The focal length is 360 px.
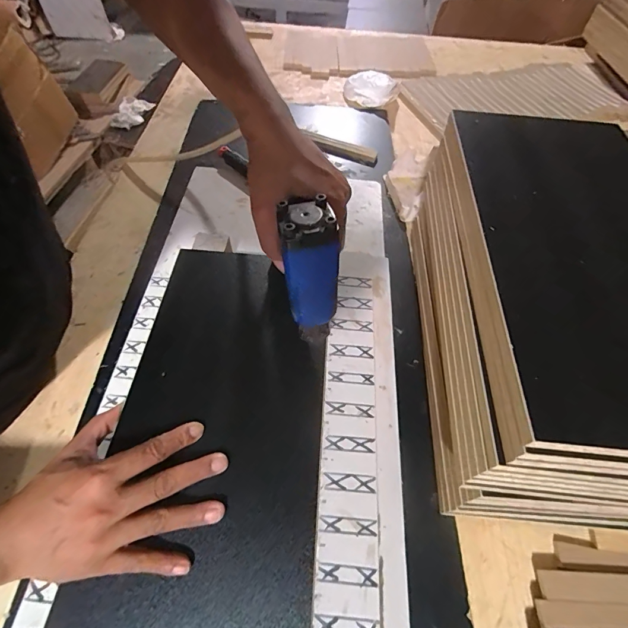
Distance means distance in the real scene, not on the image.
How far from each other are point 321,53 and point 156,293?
2.620 ft

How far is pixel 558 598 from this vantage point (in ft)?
1.001

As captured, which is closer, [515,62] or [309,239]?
[309,239]

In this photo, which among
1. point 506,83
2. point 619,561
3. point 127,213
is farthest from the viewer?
point 506,83

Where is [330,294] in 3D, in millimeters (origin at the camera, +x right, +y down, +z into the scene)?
(13, -16, 288)

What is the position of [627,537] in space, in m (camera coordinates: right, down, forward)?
(0.294, 0.210, 0.342)

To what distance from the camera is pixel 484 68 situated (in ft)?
2.789

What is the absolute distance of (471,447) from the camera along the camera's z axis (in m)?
0.266

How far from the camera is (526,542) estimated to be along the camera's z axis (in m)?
0.341

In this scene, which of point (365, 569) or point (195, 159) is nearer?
point (365, 569)

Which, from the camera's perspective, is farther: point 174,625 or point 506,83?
point 506,83

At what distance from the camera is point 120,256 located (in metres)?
0.503

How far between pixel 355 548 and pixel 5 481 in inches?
13.49

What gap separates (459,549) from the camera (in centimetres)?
33.2

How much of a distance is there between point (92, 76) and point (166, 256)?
1.864 meters

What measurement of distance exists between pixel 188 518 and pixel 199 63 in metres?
0.350

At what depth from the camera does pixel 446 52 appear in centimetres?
88.4

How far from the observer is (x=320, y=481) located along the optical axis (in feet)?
1.017

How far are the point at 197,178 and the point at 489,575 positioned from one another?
2.010 feet

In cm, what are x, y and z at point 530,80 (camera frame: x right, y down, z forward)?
(48.4, -52.2, 81.3)

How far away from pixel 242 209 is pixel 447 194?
11.36 inches

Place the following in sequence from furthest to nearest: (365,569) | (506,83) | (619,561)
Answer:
(506,83)
(619,561)
(365,569)

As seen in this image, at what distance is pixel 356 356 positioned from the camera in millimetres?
376
